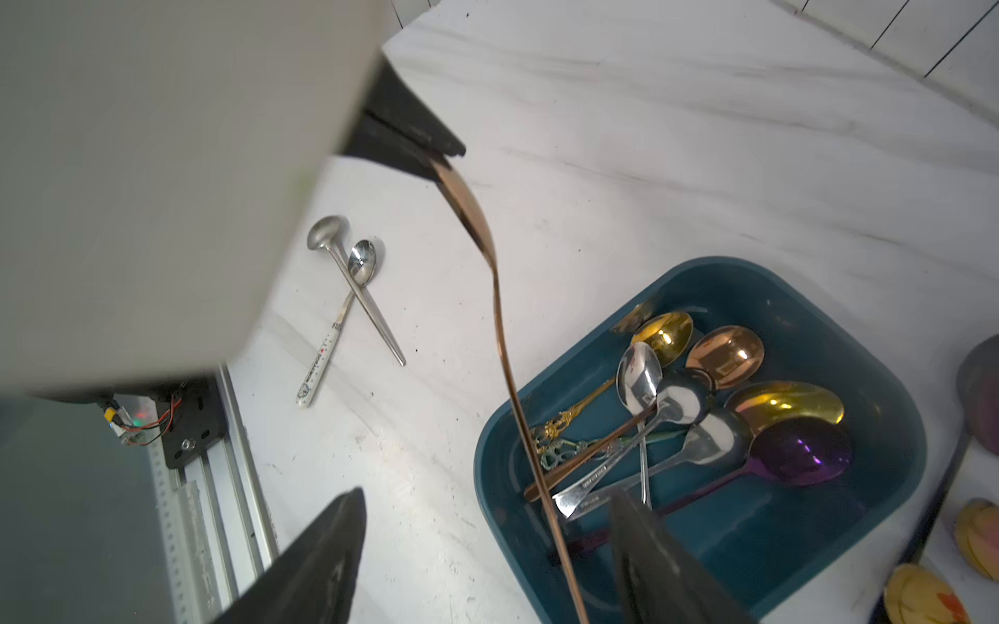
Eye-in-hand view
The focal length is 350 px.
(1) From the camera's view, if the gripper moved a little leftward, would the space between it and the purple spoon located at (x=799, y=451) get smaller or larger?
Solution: larger
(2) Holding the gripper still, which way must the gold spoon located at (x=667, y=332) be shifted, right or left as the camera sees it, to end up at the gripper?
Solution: left
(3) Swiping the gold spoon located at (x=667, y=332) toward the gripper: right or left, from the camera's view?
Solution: left
